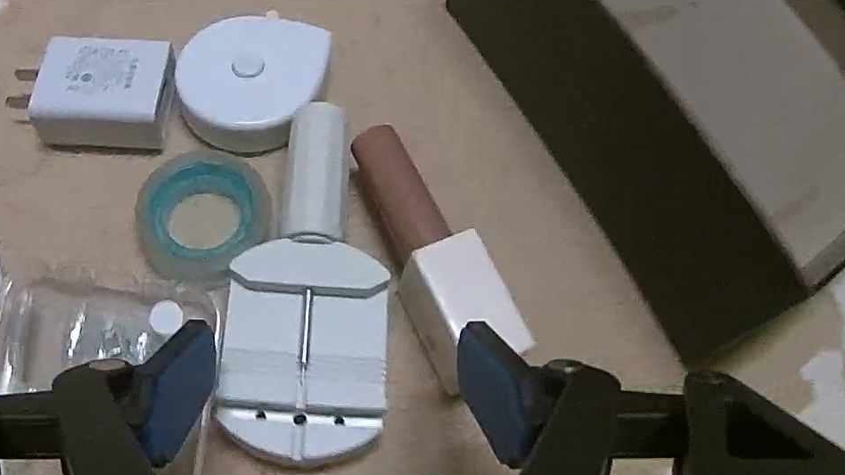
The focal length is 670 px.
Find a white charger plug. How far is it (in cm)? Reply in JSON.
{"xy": [99, 93], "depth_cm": 21.4}
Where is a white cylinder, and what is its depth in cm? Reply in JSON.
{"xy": [315, 177], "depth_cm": 20.1}
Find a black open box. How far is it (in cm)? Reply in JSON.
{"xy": [723, 84], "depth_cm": 25.8}
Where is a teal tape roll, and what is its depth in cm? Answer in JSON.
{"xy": [201, 213], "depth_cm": 21.5}
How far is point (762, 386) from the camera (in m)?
0.20
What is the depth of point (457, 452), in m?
0.19
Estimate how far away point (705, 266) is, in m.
0.18
